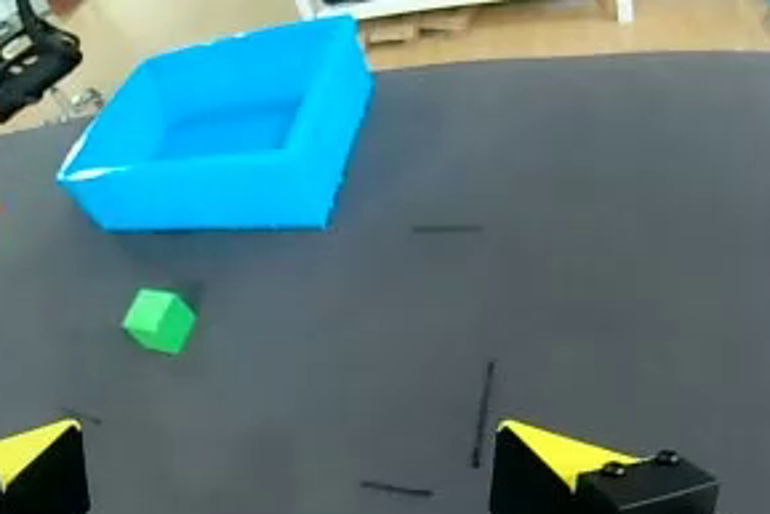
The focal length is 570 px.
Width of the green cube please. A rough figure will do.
A grasp on the green cube requires a jaw opening of about 2 inches.
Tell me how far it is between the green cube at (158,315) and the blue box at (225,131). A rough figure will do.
The green cube and the blue box are 9 inches apart.
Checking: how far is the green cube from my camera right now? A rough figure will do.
The depth of the green cube is 14 inches.
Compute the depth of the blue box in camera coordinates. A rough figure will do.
The blue box appears at a camera distance of 20 inches.
